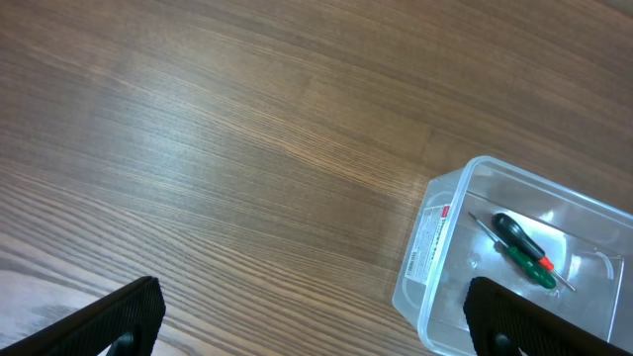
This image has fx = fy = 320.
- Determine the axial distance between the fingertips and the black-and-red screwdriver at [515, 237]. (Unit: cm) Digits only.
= 24.2
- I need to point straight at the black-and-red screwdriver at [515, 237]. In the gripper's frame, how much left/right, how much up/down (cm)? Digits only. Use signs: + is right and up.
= [+23.8, -15.9]
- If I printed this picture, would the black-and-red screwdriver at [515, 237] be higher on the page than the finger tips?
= yes
